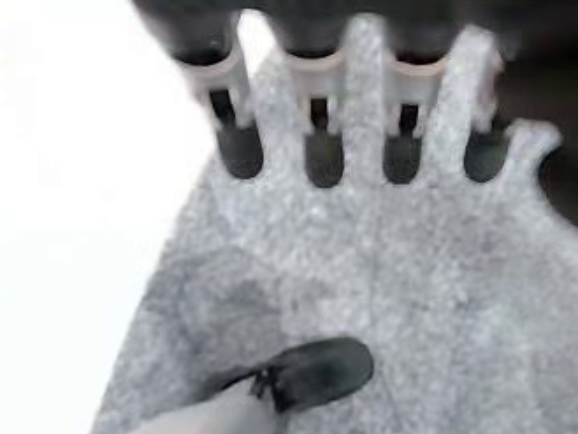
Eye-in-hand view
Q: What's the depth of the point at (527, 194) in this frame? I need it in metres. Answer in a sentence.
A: The point at (527, 194) has a depth from the camera of 0.630m.
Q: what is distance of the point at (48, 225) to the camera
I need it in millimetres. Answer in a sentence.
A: The depth of the point at (48, 225) is 666mm.
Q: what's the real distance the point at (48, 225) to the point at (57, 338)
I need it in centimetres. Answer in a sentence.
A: The actual distance between the point at (48, 225) and the point at (57, 338) is close to 12.5cm.
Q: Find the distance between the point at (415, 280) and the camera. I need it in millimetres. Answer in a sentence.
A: In this image, the depth of the point at (415, 280) is roughly 619mm.
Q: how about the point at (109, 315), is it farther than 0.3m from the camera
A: yes
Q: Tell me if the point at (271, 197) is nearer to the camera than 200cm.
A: yes
